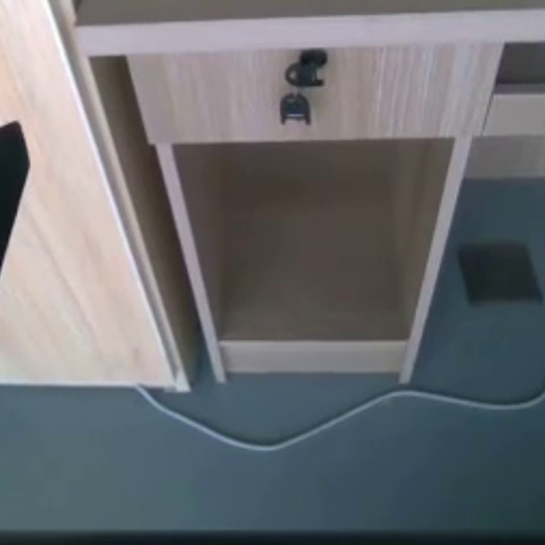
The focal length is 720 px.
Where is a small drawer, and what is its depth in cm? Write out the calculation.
Pixel: (401, 91)
Edge pixels: (139, 99), (490, 89)
Apparent size = sqrt((490 - 139)^2 + (99 - 89)^2) = 351 px
Real size: about 27.7 cm
Depth = focal length * real size / apparent size = 720 * 27.7 / 351 = 56.8 cm
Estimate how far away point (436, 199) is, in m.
0.720
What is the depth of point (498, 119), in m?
0.591
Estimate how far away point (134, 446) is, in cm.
99.4
